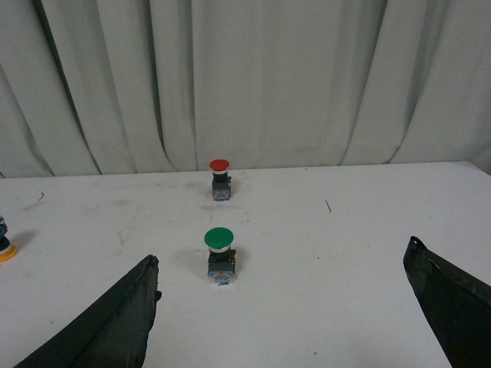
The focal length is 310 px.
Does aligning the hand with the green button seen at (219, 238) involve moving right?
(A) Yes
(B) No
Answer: (B)
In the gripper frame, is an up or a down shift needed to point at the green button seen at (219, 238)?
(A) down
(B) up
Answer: (A)
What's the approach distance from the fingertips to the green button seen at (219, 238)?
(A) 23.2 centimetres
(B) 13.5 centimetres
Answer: (A)
